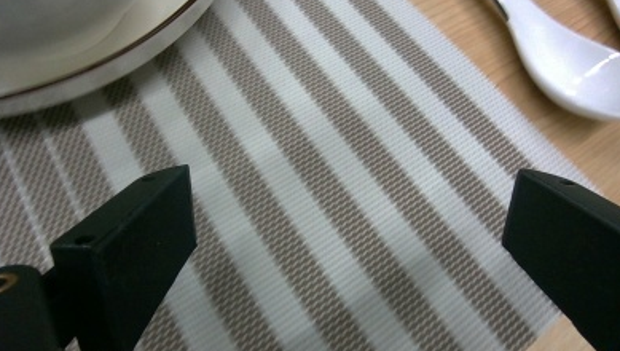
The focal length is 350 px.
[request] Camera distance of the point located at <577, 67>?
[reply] In this image, the depth of the point located at <577, 67> is roughly 14 cm.
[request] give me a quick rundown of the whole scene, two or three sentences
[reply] A striped placemat in grey-brown and white lies on a wooden surface, with white dishware with a dark rim at the top left. A white spoon is at the upper right, partly cut off by the frame. Two black gripper fingers come in from the left and right edges.
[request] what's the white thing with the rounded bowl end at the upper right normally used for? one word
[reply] Eating
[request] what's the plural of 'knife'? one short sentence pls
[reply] The plural of 'knife' is 'knives'.
